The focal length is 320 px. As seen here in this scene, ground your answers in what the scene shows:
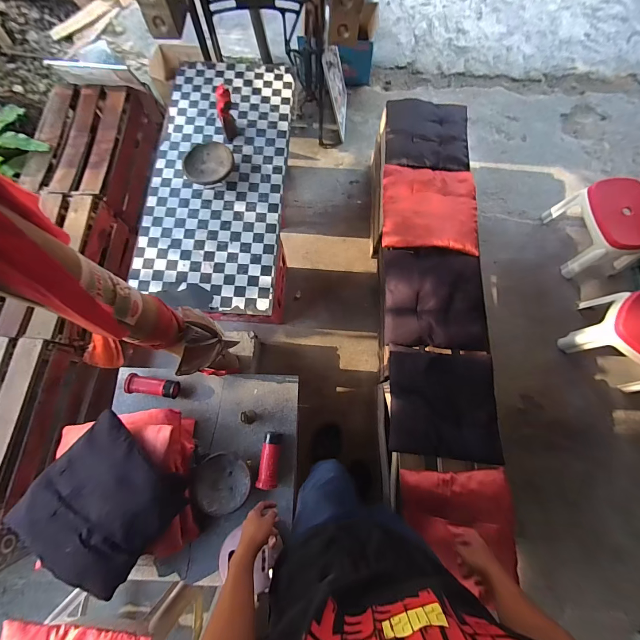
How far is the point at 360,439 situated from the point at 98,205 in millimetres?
1479

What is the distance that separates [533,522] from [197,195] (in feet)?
6.484

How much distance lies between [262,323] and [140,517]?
0.884 meters

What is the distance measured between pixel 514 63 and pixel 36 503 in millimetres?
3010

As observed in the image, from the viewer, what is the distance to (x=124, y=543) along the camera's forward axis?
30.89 inches

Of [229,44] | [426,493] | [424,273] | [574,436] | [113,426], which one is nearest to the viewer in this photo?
[113,426]

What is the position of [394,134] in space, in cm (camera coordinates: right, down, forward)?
(31.6, -79.2, 137.9)

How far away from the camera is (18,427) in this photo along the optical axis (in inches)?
42.08

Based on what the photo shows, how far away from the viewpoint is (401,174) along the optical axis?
130.4 centimetres

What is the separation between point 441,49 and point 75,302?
101.33 inches

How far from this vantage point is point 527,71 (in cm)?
195.7

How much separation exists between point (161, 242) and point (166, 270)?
10.1cm

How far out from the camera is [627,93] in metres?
1.935

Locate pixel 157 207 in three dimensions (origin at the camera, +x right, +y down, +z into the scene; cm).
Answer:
(-54.2, -37.5, 108.1)

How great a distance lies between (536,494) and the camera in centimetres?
150.3

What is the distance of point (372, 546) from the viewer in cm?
53.8

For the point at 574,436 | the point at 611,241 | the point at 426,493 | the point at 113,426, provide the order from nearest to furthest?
the point at 113,426 < the point at 426,493 < the point at 611,241 < the point at 574,436

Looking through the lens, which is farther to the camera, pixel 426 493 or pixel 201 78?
pixel 201 78

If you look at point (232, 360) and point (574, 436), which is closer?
point (232, 360)

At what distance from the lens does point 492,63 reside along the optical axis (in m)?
1.988

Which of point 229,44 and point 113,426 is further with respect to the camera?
point 229,44

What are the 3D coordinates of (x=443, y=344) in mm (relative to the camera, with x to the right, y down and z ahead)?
(439, 88, 1153)

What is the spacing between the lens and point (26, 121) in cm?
175.2
